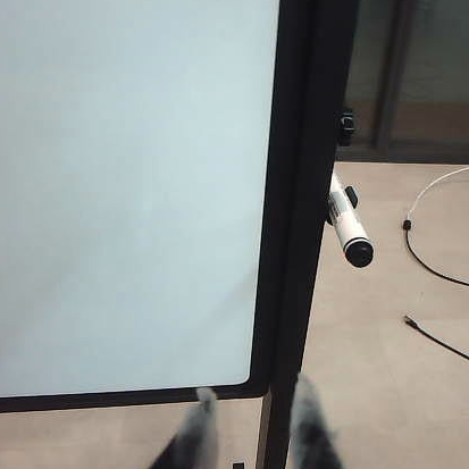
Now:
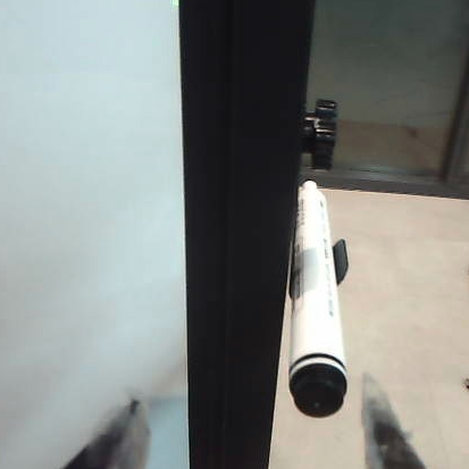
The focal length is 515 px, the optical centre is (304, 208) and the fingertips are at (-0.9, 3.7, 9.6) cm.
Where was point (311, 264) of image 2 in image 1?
[340, 198]
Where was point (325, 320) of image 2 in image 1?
[356, 224]
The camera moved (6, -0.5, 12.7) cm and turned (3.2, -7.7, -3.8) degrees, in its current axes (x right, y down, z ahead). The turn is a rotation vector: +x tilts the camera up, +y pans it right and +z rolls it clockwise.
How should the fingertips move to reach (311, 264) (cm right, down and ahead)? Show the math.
Match in image 1: (340, 198)
Lens distortion: small
With the camera's turn undone = (340, 198) rotated by (-3.2, 7.7, 3.8) degrees = (410, 232)
Parallax in x = 410 - 311 = 99 px
Pixels from centre = 410 - 304 = 106 px
Depth = (focal length * move right - pixels from centre * move ahead) / parallax = (515 * 6 - 106 * 12.7) / 99 = (3090 - 1346.2) / 99 = 1743.8 / 99 = 17.6 cm
Right of the camera = (x - centre x) * depth / focal length = (311 - 304) * 17.6 / 515 = 0.2 cm
Down from the camera = (y - centre y) * depth / focal length = (264 - 208) * 17.6 / 515 = 1.9 cm
Offset = (right, down, depth) - fingertips = (0.2, 1.9, 17.6) - (-0.9, 3.7, 9.6) = (1.1, -1.8, 8.0) cm
Between the fingers? no
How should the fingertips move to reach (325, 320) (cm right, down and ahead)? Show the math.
Match in image 1: (356, 224)
Lens distortion: small
With the camera's turn undone = (356, 224) rotated by (-3.2, 7.7, 3.8) degrees = (425, 259)
Parallax in x = 425 - 325 = 100 px
Pixels from centre = 425 - 304 = 121 px
Depth = (focal length * move right - pixels from centre * move ahead) / parallax = (515 * 6 - 121 * 12.7) / 100 = (3090 - 1536.7) / 100 = 1553.3 / 100 = 15.5 cm
Right of the camera = (x - centre x) * depth / focal length = (325 - 304) * 15.5 / 515 = 0.6 cm
Down from the camera = (y - centre y) * depth / focal length = (320 - 208) * 15.5 / 515 = 3.4 cm
Offset = (right, down, depth) - fingertips = (0.6, 3.4, 15.5) - (-0.9, 3.7, 9.6) = (1.5, -0.3, 5.9) cm
Between the fingers? no
